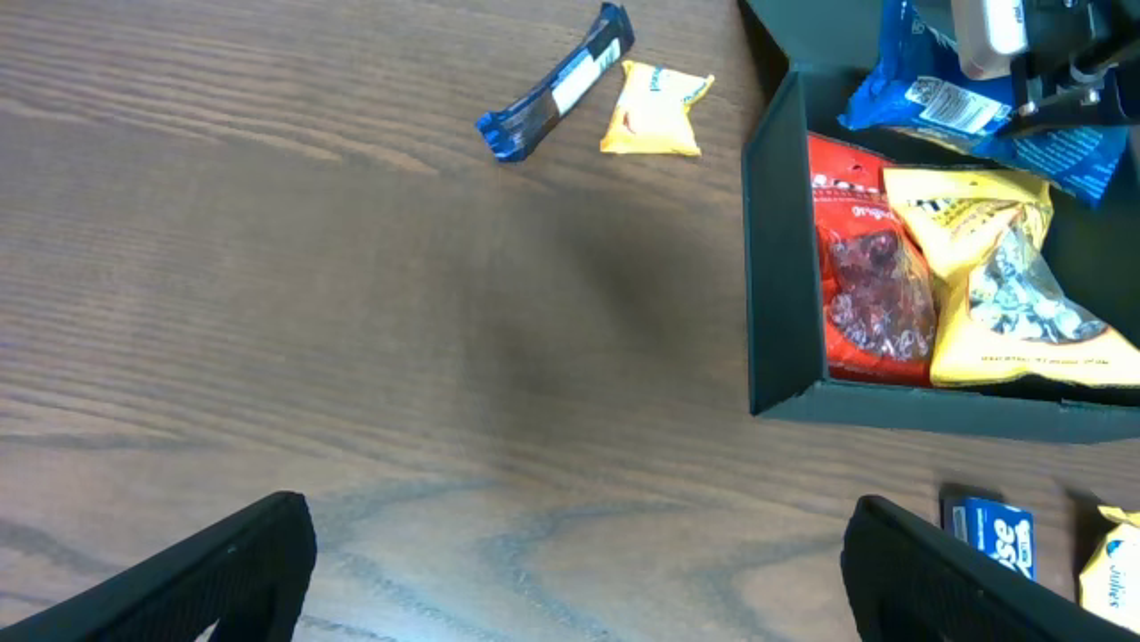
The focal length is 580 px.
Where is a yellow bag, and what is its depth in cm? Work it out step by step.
Position in the image: (651, 131)
Edges: (649, 152), (664, 70)
Size in the image = √((664 - 649)² + (152 - 70)²) = 83 px
Physical size ≈ 5.4 cm
Depth = focal length × physical size / size in the image = 580 × 5.4 / 83 = 37.7 cm
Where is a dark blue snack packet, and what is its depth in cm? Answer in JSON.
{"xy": [512, 127], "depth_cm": 35.3}
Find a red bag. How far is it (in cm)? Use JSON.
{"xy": [880, 320], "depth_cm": 31.2}
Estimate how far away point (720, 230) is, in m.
0.37
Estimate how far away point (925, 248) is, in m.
0.34
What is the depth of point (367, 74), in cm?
38.9
